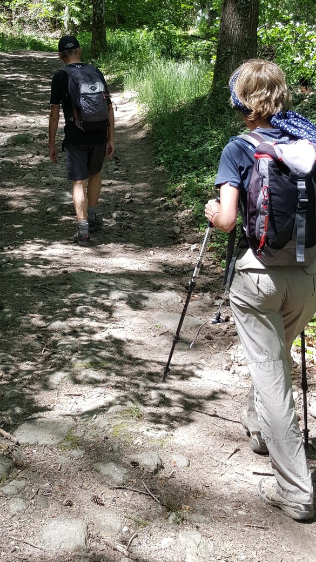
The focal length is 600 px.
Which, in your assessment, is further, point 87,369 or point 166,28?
point 166,28

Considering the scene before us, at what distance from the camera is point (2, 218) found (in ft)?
21.1

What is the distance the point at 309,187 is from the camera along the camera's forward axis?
2.62 meters

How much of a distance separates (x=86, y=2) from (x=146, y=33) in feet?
32.6

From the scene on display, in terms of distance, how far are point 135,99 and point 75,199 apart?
6.43 meters

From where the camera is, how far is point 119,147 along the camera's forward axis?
31.0 ft

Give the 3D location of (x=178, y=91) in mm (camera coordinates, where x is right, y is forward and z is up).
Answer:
(342, 9898, 3183)

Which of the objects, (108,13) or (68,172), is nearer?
(68,172)

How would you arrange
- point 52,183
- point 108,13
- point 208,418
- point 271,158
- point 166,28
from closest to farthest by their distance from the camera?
point 271,158
point 208,418
point 52,183
point 166,28
point 108,13

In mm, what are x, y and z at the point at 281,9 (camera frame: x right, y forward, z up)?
(2768, 13345, 6115)

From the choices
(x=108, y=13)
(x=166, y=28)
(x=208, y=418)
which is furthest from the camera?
(x=108, y=13)

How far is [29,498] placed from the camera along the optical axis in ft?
9.76

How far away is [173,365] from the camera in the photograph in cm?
425

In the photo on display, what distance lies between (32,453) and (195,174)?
4784mm

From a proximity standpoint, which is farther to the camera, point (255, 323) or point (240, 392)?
point (240, 392)

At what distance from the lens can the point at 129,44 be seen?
52.9ft

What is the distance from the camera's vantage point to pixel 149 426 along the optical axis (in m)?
3.59

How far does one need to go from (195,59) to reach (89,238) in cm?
902

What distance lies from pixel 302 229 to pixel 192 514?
145cm

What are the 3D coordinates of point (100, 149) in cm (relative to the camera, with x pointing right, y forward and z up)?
(-57, 578, 129)

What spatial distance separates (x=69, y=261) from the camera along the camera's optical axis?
558 centimetres

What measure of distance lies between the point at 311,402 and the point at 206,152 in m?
4.51

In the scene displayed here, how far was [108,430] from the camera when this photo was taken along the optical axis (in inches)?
138
